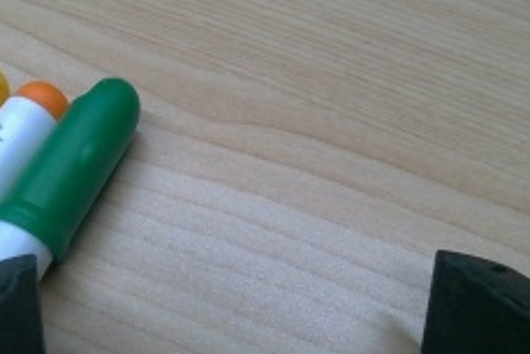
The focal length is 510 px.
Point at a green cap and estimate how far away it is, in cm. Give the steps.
Pixel: (49, 197)
Edges: (46, 141), (104, 179)
Span in pixels = sqrt((104 - 46)^2 + (179 - 141)^2) = 69 px
Actual span: about 1.5 cm
Distance from the camera = focal length * actual span / span in pixels = 510 * 1.5 / 69 = 11.1 cm
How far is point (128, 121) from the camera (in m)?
0.120
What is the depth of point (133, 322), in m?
0.107
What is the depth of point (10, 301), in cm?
7.1
